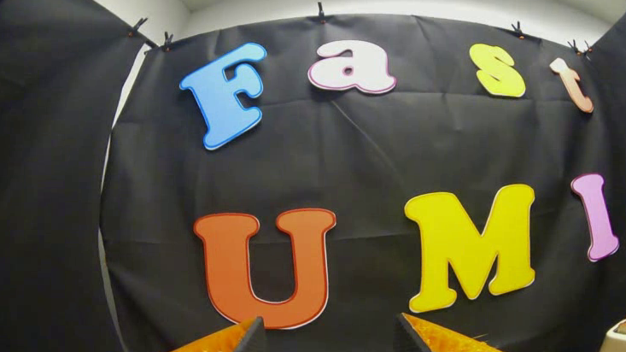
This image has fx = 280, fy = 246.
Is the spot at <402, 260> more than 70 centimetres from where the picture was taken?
No.
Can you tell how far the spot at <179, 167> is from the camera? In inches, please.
Around 24.5 inches.
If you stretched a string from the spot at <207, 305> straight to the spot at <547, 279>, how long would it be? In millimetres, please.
Around 830 millimetres.
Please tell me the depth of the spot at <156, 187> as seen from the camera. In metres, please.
Around 0.597 metres.
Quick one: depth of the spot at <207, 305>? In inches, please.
Around 20.0 inches.
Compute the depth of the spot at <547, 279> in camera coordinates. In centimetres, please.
Around 44.0 centimetres.
